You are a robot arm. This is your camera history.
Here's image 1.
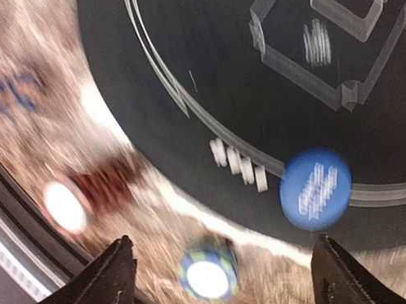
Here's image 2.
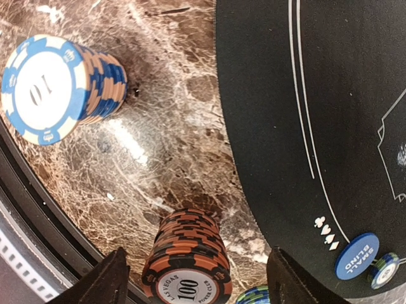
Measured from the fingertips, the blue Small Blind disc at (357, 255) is 14.4 cm away.
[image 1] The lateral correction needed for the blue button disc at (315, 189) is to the right.
